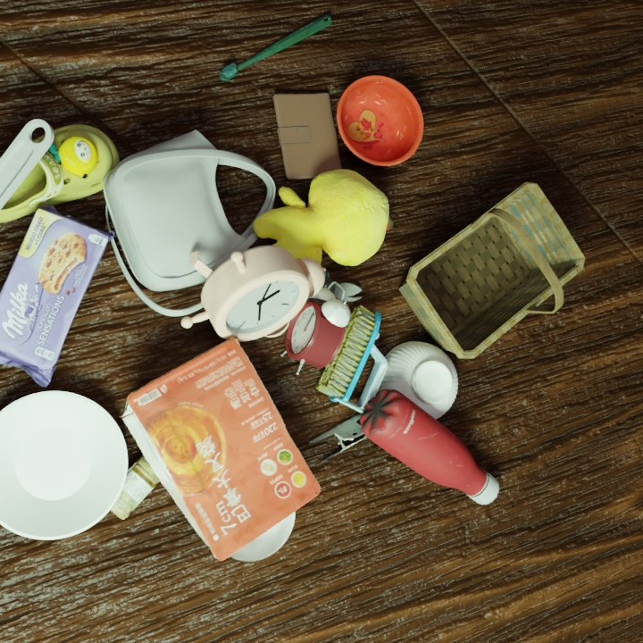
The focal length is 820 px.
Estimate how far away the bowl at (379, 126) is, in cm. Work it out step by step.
Edge pixels: (379, 75), (379, 166)
Actual size across the view ≈ 12.9 cm
Size in pixels = 166 - 75 = 91 px
Distance = focal length * actual size / size in pixels = 820 * 12.9 / 91 = 116.2 cm
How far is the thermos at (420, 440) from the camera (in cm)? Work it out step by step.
Edge pixels: (367, 402), (496, 498)
Actual size across the view ≈ 21.8 cm
Size in pixels = sqrt((496 - 367)^2 + (498 - 402)^2) = 161 px
Distance = focal length * actual size / size in pixels = 820 * 21.8 / 161 = 111.0 cm
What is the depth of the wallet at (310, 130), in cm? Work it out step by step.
Edge pixels: (297, 93), (311, 178)
Actual size across the view ≈ 12.0 cm
Size in pixels = sqrt((311 - 297)^2 + (178 - 93)^2) = 86 px
Distance = focal length * actual size / size in pixels = 820 * 12.0 / 86 = 114.4 cm
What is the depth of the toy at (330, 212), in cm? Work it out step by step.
Edge pixels: (252, 224), (390, 224)
Actual size across the view ≈ 18.5 cm
Size in pixels = 390 - 252 = 138 px
Distance = focal length * actual size / size in pixels = 820 * 18.5 / 138 = 109.9 cm
